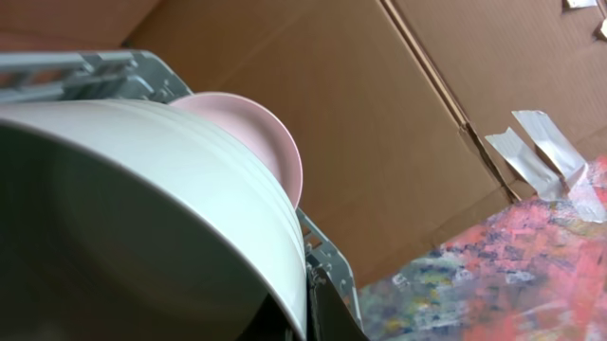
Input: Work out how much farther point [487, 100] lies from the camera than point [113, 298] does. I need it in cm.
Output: by 49.2cm
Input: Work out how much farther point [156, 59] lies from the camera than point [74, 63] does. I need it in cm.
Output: by 13.5cm
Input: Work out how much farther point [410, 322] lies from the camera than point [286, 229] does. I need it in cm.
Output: by 70.7cm
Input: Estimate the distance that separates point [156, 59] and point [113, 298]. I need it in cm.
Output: ~40.2cm
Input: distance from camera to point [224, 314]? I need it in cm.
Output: Its depth is about 12.3cm.
